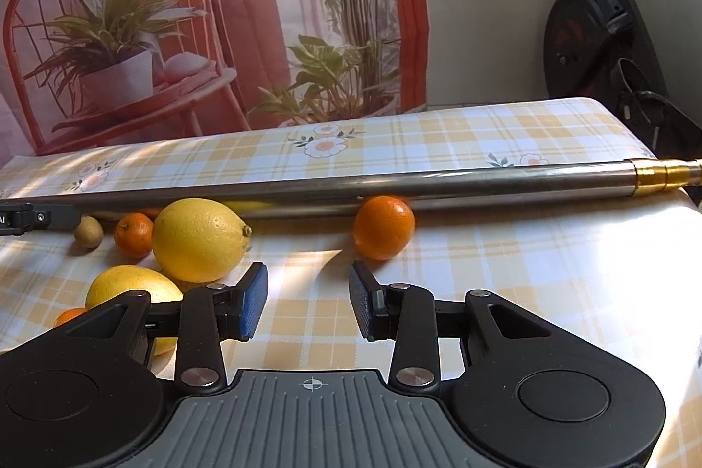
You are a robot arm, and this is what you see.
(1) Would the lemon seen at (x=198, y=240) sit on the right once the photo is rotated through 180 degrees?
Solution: Yes.
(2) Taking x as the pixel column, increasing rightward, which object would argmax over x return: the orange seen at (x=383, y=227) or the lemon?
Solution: The orange.
